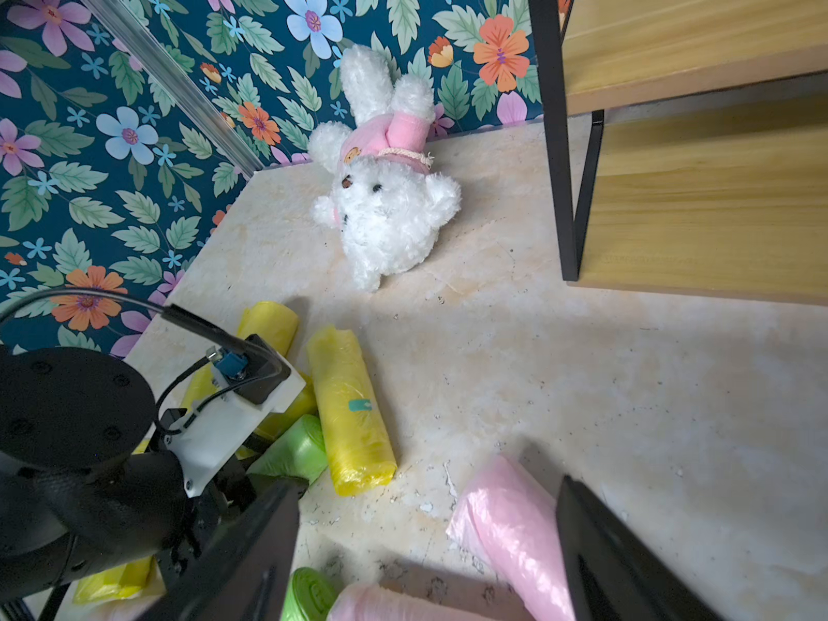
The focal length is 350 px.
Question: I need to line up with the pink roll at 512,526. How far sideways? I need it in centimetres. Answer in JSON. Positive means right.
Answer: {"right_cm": 5.1}

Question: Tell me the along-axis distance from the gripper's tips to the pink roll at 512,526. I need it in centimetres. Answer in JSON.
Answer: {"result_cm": 6.8}

